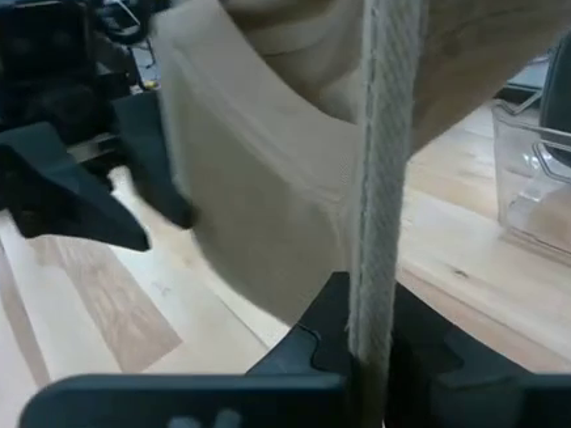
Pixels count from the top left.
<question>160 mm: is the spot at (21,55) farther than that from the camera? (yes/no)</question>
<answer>Yes</answer>
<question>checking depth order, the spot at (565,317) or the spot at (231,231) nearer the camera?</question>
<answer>spot at (231,231)</answer>
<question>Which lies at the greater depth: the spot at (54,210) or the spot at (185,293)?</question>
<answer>spot at (185,293)</answer>
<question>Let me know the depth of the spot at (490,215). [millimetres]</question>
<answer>371</answer>
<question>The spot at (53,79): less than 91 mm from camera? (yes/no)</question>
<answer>No</answer>
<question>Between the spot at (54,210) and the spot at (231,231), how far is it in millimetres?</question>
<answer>87</answer>
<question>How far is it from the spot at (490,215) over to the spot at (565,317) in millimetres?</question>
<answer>121</answer>
